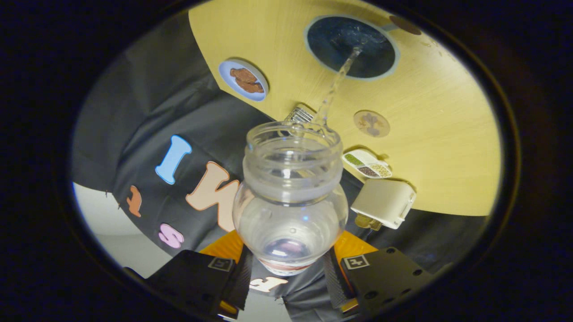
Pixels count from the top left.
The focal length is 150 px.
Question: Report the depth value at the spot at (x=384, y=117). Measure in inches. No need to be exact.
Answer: Depth: 9 in.

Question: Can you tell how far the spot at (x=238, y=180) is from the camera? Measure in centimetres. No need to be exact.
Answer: The camera is 68 cm from the spot at (x=238, y=180).

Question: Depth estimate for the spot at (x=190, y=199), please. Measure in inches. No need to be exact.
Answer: Depth: 25 in.

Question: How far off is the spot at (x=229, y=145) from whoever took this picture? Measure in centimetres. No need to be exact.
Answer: It's 68 cm away.

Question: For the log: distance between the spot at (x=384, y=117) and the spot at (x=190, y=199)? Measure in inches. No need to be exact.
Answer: That's roughly 35 in.

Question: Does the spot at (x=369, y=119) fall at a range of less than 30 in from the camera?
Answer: Yes.

